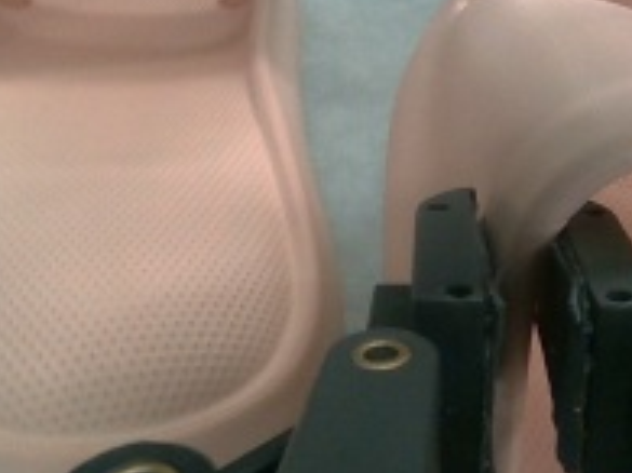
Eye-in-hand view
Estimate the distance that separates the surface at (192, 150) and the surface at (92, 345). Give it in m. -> 0.058 metres
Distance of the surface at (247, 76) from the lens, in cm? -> 19.7 centimetres
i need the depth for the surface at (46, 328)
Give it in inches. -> 5.5 inches
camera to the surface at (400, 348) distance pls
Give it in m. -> 0.076 metres
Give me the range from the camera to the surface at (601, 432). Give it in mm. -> 76 millimetres
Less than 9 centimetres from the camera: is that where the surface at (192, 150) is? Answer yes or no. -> No
